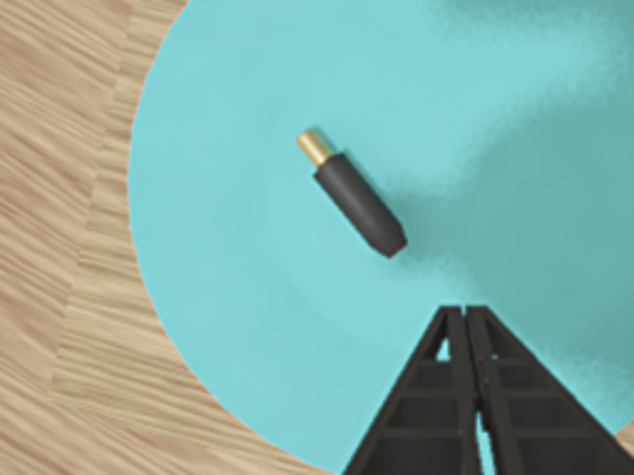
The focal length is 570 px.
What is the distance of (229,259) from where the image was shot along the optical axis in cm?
22.0

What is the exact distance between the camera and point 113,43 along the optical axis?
0.23 metres

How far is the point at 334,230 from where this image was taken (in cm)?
21.5

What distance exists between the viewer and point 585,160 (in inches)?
7.42

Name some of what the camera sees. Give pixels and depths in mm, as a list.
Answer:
- plate [466, 130]: 197 mm
- plug [354, 195]: 196 mm

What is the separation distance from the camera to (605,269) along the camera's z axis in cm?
19.1

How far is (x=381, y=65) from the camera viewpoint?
200 millimetres

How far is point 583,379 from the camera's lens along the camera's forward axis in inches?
7.66

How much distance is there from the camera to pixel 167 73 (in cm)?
20.6
